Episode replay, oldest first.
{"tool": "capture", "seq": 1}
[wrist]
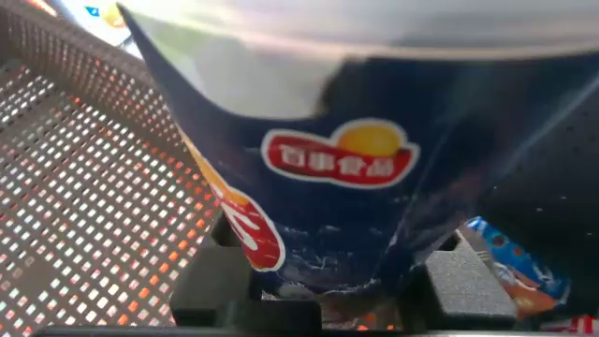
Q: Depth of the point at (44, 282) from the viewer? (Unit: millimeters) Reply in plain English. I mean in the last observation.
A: That's 246 millimetres.
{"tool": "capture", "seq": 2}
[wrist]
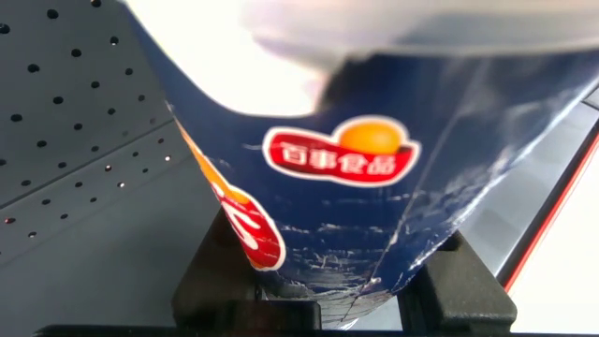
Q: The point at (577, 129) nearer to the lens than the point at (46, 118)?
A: No.
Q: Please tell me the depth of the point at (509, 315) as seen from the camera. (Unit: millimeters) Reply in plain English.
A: It's 63 millimetres away.
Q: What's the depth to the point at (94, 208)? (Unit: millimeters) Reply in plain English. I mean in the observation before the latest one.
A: 273 millimetres from the camera.
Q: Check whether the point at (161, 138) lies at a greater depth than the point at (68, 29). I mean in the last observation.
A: Yes.
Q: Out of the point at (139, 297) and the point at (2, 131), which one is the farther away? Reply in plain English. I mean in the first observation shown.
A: I think the point at (2, 131).
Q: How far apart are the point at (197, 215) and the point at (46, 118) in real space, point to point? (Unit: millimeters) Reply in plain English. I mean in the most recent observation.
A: Looks like 146 millimetres.
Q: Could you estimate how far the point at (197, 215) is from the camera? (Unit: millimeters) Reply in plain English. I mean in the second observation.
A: Around 307 millimetres.
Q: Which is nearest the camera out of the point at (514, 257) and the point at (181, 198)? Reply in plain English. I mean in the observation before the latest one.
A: The point at (181, 198) sits closer.
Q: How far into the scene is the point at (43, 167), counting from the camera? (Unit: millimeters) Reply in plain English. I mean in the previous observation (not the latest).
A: 294 millimetres, roughly.
